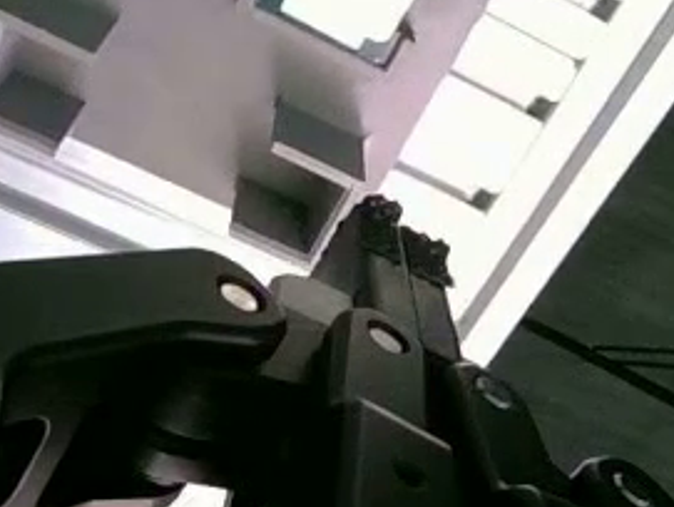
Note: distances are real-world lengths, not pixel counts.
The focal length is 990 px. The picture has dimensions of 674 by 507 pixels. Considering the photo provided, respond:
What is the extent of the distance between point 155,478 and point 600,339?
133.3 centimetres

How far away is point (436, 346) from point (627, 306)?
1282 mm

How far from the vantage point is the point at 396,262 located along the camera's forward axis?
15.9cm

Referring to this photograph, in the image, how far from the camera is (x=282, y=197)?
366 millimetres

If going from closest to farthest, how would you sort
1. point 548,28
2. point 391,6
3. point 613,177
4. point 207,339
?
1. point 207,339
2. point 391,6
3. point 548,28
4. point 613,177

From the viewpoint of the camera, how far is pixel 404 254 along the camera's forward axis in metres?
0.163

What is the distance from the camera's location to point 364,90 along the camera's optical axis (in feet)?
1.146

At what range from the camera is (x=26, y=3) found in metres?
0.316

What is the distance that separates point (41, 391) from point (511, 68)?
286 mm

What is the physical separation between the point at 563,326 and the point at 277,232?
1.086 meters

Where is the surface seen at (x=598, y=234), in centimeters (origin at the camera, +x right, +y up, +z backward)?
(34.0, 2.2, -130.5)

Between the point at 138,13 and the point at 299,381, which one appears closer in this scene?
the point at 299,381

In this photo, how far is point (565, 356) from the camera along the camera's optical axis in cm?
138.8

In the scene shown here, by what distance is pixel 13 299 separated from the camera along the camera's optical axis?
0.094 m

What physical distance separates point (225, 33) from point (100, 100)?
2.00 inches

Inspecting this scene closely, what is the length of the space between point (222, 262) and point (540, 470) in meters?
0.045

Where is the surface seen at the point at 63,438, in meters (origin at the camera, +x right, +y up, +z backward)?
(-0.028, -0.019, -0.099)

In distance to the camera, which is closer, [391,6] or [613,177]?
[391,6]

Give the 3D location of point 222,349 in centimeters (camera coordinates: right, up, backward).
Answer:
(-1.2, -1.0, -10.6)

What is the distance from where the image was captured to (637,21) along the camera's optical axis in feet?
1.130

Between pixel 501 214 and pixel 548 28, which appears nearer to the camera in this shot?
pixel 548 28

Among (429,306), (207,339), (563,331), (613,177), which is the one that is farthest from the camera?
(563,331)

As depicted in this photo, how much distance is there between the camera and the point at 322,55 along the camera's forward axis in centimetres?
34.3
